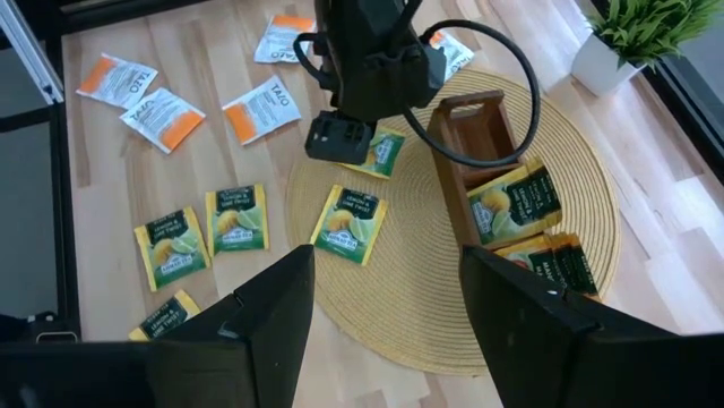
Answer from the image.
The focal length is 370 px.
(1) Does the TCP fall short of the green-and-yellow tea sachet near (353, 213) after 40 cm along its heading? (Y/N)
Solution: N
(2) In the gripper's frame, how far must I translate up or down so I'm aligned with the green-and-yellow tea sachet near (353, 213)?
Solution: down 10.1 cm
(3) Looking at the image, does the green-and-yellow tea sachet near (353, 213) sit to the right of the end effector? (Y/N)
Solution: N
